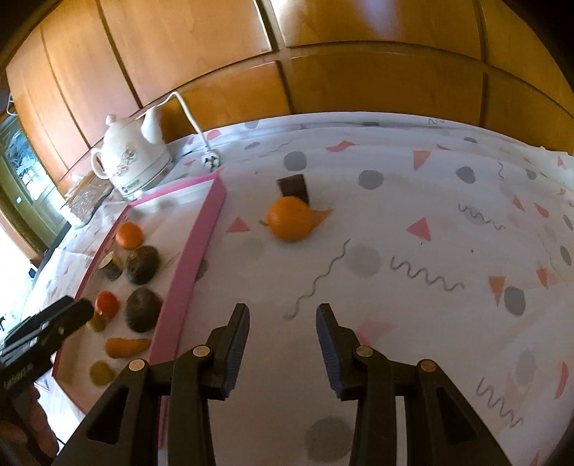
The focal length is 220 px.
<question>Using column numbers that increase to the right, is the column of the white electric kettle @ (134, 157) the smaller number compared with the orange @ (290, 217)?</question>
<answer>Yes</answer>
<question>To put a marker next to the orange @ (290, 217) on the side farthest from the white electric kettle @ (134, 157), should it go on the left or right of the orange @ (290, 217) in the photo?</question>
<answer>Right</answer>
